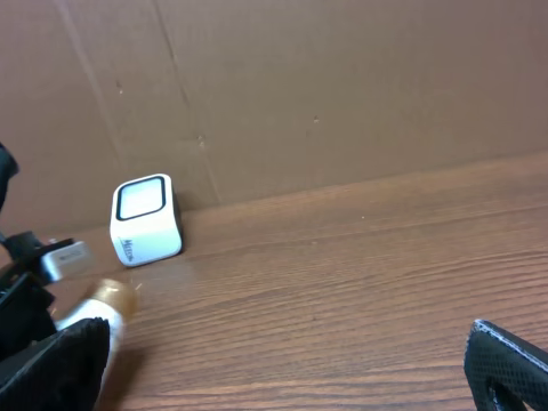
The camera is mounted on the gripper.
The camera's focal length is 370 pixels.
Let me know the depth of pixel [216, 211].
A: 0.180 m
B: 0.094 m
C: 0.652 m
D: 0.342 m
C
What depth would a depth sensor at the camera report for pixel [154, 183]?
A: 0.897 m
B: 0.577 m
C: 1.394 m
B
Identify the one closer to the camera: pixel [140, 272] or pixel [507, 285].
A: pixel [507, 285]
B: pixel [140, 272]
A
Tell me how far into the scene pixel [509, 45] sits, measured from the camera.
A: 0.761 m
B: 0.532 m
C: 0.372 m
B
